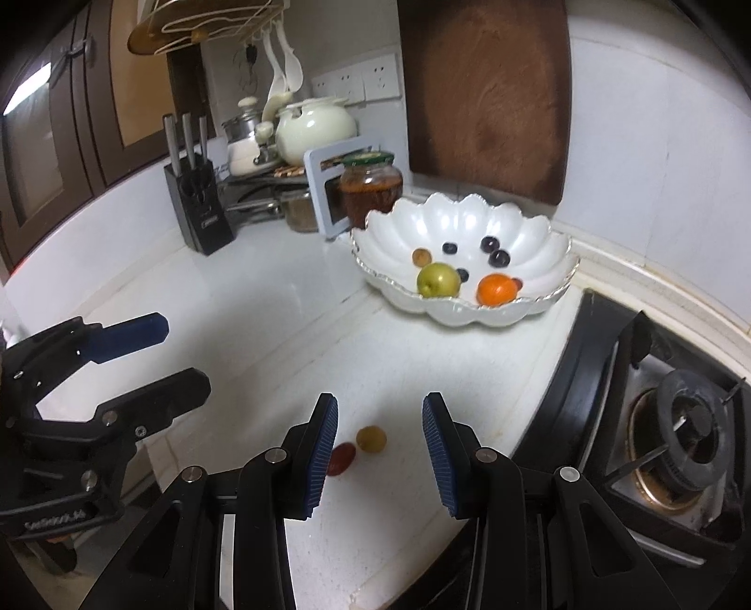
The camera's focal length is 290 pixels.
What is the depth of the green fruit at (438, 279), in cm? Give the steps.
Real size ≈ 4.7 cm
Edges: (416, 281), (460, 278)
Apparent size = √((460 - 416)² + (281 - 278)²) = 44 px
Depth = focal length × real size / apparent size = 290 × 4.7 / 44 = 31.0 cm
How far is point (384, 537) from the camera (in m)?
0.161
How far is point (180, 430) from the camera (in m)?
0.235
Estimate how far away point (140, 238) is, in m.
0.532
